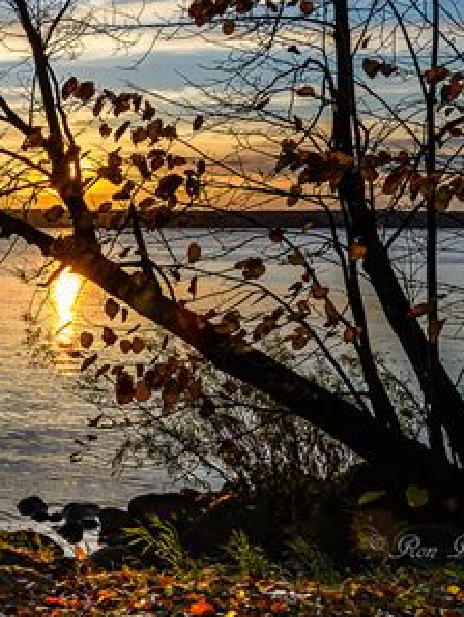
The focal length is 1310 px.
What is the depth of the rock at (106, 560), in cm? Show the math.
Opposite edges: (88, 559), (128, 559)
Real span ≈ 35.6 cm
Span in pixels = 128 - 88 = 40 px
Distance from the camera = focal length · real span / span in pixels = 1310 · 35.6 / 40 = 1165.9 cm
